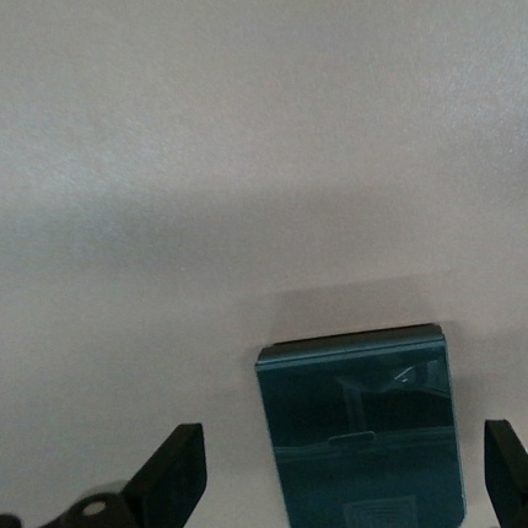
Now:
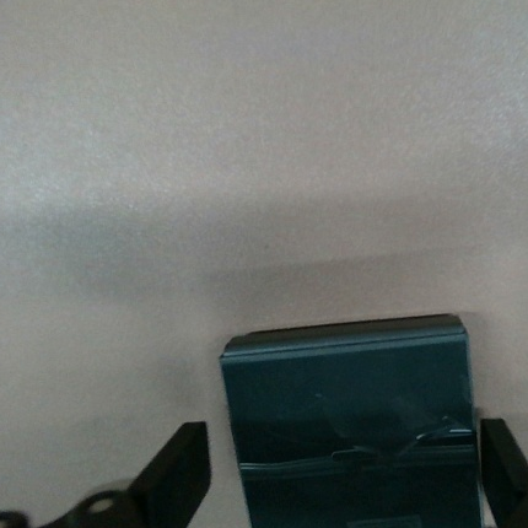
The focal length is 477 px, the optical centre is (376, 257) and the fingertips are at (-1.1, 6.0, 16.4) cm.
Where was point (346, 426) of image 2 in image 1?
[353, 416]
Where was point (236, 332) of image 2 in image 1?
[264, 343]
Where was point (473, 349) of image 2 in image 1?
[451, 350]
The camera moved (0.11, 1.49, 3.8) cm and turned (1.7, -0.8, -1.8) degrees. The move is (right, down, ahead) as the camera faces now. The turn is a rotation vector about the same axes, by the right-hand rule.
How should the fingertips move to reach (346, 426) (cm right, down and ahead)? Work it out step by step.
Match in image 1: (353, 416)
Lens distortion: small
Without the rotation = (353, 416) rotated by (-1.7, 0.8, 1.8) degrees = (354, 431)
Parallax in x = 354 − 346 = 8 px, too small to triangulate
Depth ≈ 13.6 cm
Right of the camera = (x − centre x) × depth ÷ focal length = (346 − 376) × 13.6 ÷ 477 = -0.9 cm
Down from the camera = (y − centre y) × depth ÷ focal length = (426 − 257) × 13.6 ÷ 477 = 4.8 cm
From the fingertips = (right, down, depth) − fingertips = (-0.9, 4.8, 13.6) − (-1.1, 6.0, 16.4) = (0.2, -1.2, -2.8) cm
Would closing now pinch that exact spot? maybe
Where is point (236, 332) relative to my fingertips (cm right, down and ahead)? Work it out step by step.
Match in image 1: (264, 343)
Lens distortion: small
Without the rotation = (264, 343) rotated by (-1.7, 0.8, 1.8) degrees = (268, 354)
Parallax in x = 268 − 236 = 32 px
Pixels from centre = 268 − 376 = -108 px
Depth = (focal length × move right − pixels from centre × move ahead) ÷ parallax = (477 × 0.11 − (-108) × 3.8) ÷ 32 = (52.47 − (-410.4)) ÷ 32 = 462.87 ÷ 32 = 14.5 cm
Right of the camera = (x − centre x) × depth ÷ focal length = (236 − 376) × 14.5 ÷ 477 = -4.3 cm
Down from the camera = (y − centre y) × depth ÷ focal length = (332 − 257) × 14.5 ÷ 477 = 2.3 cm
From the fingertips = (right, down, depth) − fingertips = (-4.3, 2.3, 14.5) − (-1.1, 6.0, 16.4) = (-3.2, -3.7, -1.9) cm
Would closing now pinch that exact spot? no
